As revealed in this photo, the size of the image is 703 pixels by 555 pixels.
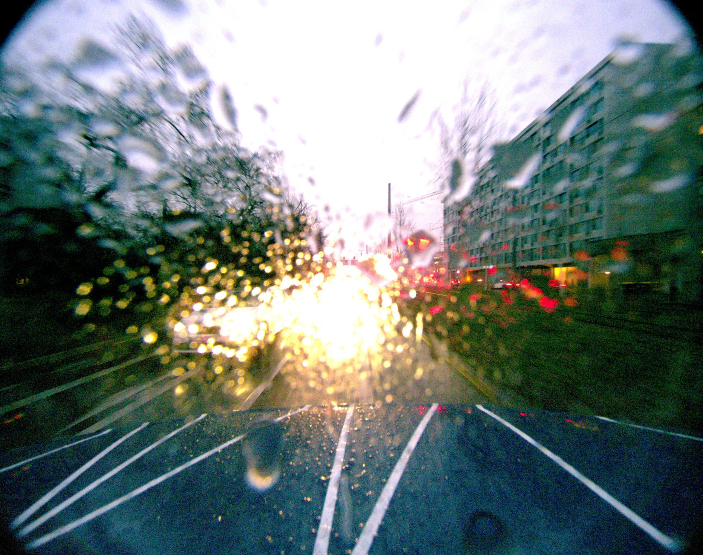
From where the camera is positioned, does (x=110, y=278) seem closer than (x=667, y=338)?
No

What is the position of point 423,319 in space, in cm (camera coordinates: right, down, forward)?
(254, 143, 893)

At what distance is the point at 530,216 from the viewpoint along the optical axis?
1944 inches

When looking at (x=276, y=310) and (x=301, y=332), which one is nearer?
(x=276, y=310)

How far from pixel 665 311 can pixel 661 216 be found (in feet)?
125

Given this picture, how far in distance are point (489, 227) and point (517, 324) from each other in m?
66.3

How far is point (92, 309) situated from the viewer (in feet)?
27.6

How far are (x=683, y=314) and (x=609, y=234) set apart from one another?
3348cm

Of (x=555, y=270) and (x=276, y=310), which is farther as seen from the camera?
(x=555, y=270)

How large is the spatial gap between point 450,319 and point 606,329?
4311 mm

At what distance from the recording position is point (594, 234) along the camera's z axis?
36083 millimetres

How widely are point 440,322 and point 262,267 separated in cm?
1989

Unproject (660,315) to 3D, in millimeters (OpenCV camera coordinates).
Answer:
(12081, 1389, 9707)

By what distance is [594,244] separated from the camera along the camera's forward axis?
1297 inches

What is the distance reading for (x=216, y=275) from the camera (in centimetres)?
1610

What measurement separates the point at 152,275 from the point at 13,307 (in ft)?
42.1

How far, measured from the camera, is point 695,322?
831cm

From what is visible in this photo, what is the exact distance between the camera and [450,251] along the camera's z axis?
37.0 m

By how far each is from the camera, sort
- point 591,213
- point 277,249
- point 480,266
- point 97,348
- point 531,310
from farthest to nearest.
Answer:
point 480,266, point 591,213, point 277,249, point 531,310, point 97,348

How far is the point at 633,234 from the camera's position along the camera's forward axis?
3415cm

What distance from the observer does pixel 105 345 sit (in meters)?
6.65

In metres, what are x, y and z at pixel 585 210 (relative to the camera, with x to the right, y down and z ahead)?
(35.33, -10.52, 37.47)

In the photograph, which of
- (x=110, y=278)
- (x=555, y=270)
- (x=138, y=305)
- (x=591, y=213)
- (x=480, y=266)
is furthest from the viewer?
(x=480, y=266)
